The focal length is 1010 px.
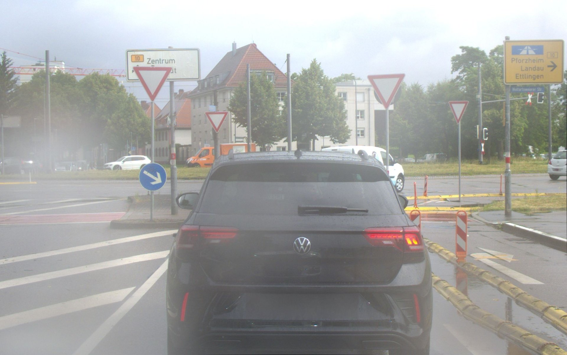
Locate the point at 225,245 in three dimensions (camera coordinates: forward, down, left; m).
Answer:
(6.30, 0.45, 0.35)

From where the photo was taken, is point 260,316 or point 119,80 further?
point 119,80

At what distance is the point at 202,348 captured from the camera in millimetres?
6227

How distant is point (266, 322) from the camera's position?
621 cm

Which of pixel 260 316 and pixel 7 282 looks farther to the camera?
pixel 7 282

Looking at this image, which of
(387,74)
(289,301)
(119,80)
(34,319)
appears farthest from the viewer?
(119,80)

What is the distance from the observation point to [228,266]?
6.31 meters

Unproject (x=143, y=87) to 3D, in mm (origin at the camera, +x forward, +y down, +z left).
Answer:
(21152, -1794, 2876)

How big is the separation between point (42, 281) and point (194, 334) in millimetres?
6787

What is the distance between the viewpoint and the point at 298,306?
6.22 meters

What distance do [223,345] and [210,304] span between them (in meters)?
0.27

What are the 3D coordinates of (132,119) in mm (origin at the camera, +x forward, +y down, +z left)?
(25277, -1346, 3727)

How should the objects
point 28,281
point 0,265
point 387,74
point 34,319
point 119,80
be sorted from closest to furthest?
point 34,319 < point 28,281 < point 0,265 < point 387,74 < point 119,80

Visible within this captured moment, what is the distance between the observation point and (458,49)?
21.0 metres

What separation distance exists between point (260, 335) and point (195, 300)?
1.53ft

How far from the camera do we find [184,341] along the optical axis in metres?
6.23

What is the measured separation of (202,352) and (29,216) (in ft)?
72.8

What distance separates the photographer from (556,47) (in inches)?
996

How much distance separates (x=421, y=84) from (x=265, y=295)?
50.8ft

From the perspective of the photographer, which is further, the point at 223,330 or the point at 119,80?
the point at 119,80

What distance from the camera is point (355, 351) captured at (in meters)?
6.18

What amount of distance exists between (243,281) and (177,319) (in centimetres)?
47

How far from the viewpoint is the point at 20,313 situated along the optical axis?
996cm
